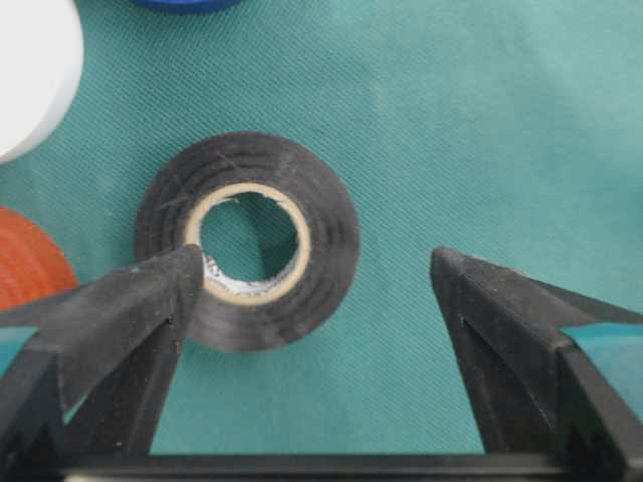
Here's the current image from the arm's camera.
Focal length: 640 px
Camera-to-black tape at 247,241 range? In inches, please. 8.5 in
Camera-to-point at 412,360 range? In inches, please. 8.9 in
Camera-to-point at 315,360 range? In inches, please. 8.8 in
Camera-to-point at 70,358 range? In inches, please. 3.6 in
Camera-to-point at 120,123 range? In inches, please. 8.2 in
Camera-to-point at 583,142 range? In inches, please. 8.7 in
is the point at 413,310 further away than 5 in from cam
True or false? True
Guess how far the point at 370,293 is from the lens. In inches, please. 8.7 in
